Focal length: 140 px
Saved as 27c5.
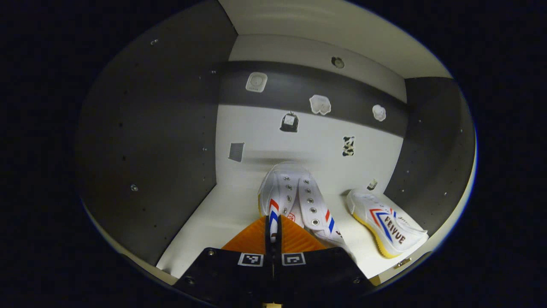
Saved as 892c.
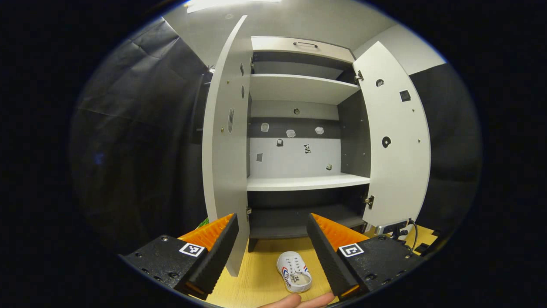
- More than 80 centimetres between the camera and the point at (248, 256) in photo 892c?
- no
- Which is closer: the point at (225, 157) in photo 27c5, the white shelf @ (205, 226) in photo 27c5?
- That's the white shelf @ (205, 226) in photo 27c5.
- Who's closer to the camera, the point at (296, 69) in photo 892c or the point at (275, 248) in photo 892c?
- The point at (275, 248) in photo 892c is closest.
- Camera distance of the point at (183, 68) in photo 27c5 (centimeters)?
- 9.8 centimetres, roughly.
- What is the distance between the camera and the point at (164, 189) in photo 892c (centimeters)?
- Around 53.0 centimetres.
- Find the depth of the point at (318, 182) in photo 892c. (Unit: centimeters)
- Roughly 44.0 centimetres.
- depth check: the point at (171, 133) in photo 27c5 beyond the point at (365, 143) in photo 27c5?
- no
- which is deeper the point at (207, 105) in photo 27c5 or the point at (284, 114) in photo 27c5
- the point at (284, 114) in photo 27c5
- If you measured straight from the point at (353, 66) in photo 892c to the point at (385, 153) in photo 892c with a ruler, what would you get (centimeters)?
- Straight line: 46.1 centimetres.
